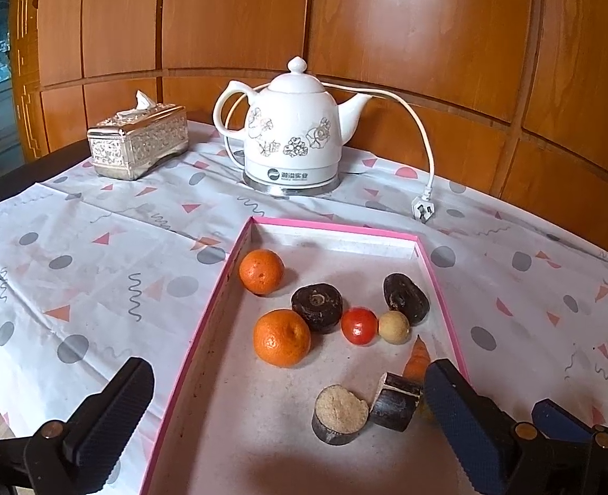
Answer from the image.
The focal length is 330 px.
In this image, the depth of point (398, 246) is roughly thirty-five centimetres.
In this image, the depth of point (181, 99) is roughly sixty-seven centimetres.
In this image, the depth of point (46, 213) is roughly thirty-eight centimetres.
In this image, the depth of point (503, 373) is roughly twenty-three centimetres.
In this image, the depth of point (319, 10) is roughly forty-seven centimetres.
